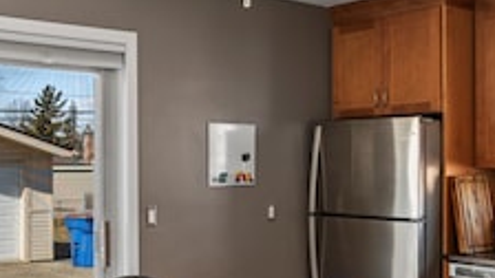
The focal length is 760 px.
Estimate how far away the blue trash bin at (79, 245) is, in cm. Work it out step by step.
Edge pixels: (79, 215), (81, 268)
Actual span ≈ 27.5 cm
Apparent span = √((81 - 79)² + (268 - 215)²) = 53 px
Distance = focal length × actual span / apparent span = 760 × 27.5 / 53 = 394.3 cm
